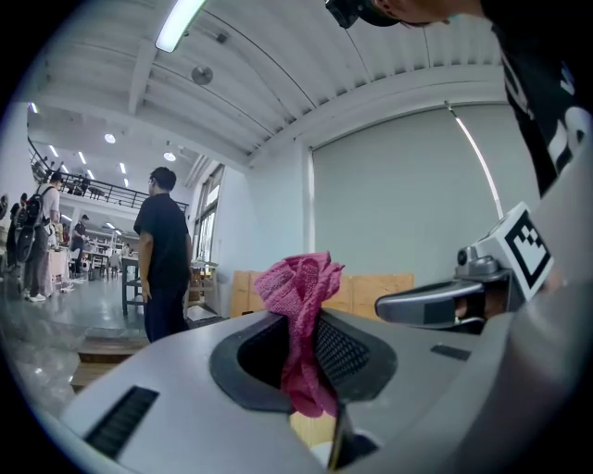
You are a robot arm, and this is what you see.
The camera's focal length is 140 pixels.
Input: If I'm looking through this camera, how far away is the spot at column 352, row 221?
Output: 4.0 ft
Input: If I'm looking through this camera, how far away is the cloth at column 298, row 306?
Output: 0.3 ft
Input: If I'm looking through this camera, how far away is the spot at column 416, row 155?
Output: 3.1 ft
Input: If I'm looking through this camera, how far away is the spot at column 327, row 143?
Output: 5.1 ft
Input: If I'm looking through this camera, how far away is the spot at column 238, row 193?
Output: 7.6 ft
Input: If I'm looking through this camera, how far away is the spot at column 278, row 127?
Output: 5.5 ft
